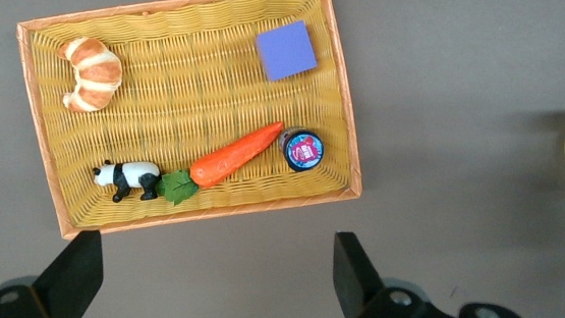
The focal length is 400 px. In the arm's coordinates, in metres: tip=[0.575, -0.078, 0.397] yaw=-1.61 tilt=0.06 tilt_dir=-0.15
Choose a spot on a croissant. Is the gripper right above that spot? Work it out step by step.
Croissant: pixel (98, 66)
Going straight down, the gripper lands at: (234, 142)
Error right in the image: about -0.172 m
Error up in the image: about 0.104 m
Image right, in the arm's axes = (cos(yaw), sin(yaw)) = (cos(-1.61), sin(-1.61)) = (-0.039, -0.999)
Image up, in the arm's axes = (-sin(yaw), cos(yaw)) = (0.999, -0.039)
Move = error right * image right + error up * image up = -0.172 * (-0.039, -0.999) + 0.104 * (0.999, -0.039) = (0.111, 0.168) m
Target = tip + move = (0.575, -0.078) + (0.111, 0.168) = (0.686, 0.090) m
Distance to move = sqrt(0.111^2 + 0.168^2) = 0.201 m
Lined up (within 0.02 m)? 0.201 >= 0.02, so no
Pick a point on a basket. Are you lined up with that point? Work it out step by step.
Basket: pixel (194, 92)
Going straight down, the gripper lands at: (234, 142)
Error right in the image: about -0.054 m
Error up in the image: about 0.070 m
Image right, in the arm's axes = (cos(yaw), sin(yaw)) = (cos(-1.61), sin(-1.61)) = (-0.039, -0.999)
Image up, in the arm's axes = (-sin(yaw), cos(yaw)) = (0.999, -0.039)
Move = error right * image right + error up * image up = -0.054 * (-0.039, -0.999) + 0.070 * (0.999, -0.039) = (0.072, 0.051) m
Target = tip + move = (0.575, -0.078) + (0.072, 0.051) = (0.647, -0.027) m
Distance to move = sqrt(0.072^2 + 0.051^2) = 0.088 m
Lined up (within 0.02 m)? 0.088 >= 0.02, so no
